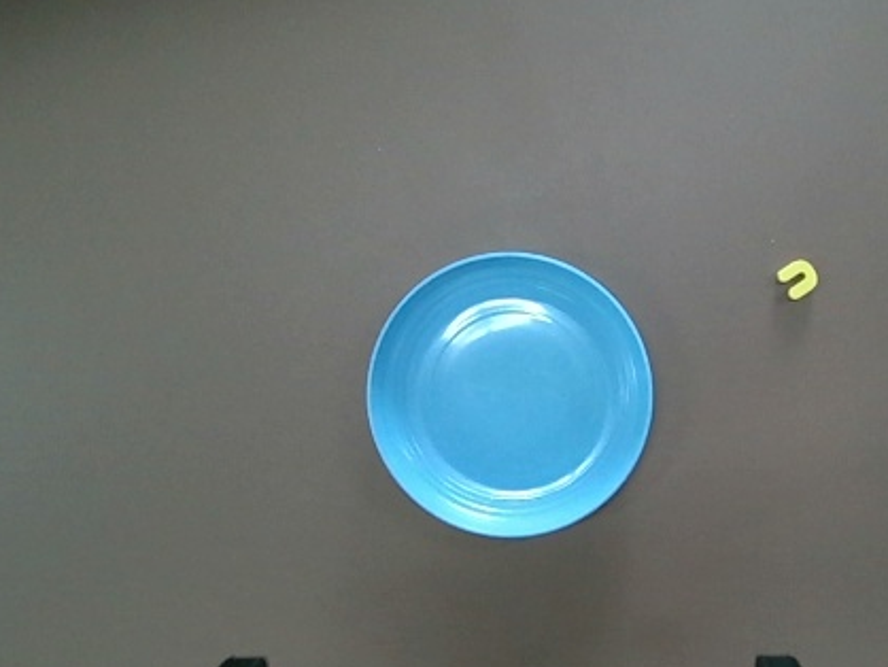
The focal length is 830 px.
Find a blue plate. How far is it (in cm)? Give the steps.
Pixel: (508, 396)
Endpoints: (368, 395), (651, 395)
Span in pixels = 651 - 368 = 283 px
True span: about 19.6 cm
Depth = focal length * true span / span in pixels = 830 * 19.6 / 283 = 57.5 cm
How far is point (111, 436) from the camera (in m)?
0.60
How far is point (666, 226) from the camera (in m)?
0.59
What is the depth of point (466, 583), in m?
0.60
